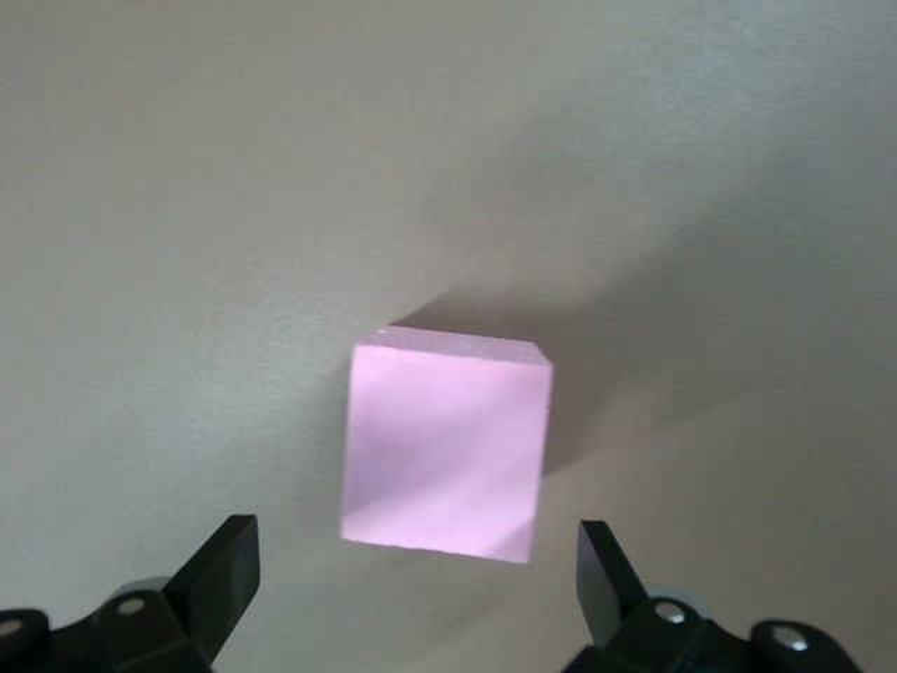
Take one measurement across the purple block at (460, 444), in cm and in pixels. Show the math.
Real span: about 6.0 cm
Edge pixels: (348, 431), (543, 454)
Apparent span = sqrt((543 - 348)^2 + (454 - 431)^2) = 196 px
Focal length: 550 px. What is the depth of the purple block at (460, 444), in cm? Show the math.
Distance = focal length * real span / apparent span = 550 * 6.0 / 196 = 16.8 cm
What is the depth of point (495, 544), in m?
0.169
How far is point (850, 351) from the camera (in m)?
0.214
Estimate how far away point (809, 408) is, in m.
0.217
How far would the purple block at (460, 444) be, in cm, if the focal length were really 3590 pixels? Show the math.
Distance = focal length * real span / apparent span = 3590 * 6.0 / 196 = 109.9 cm
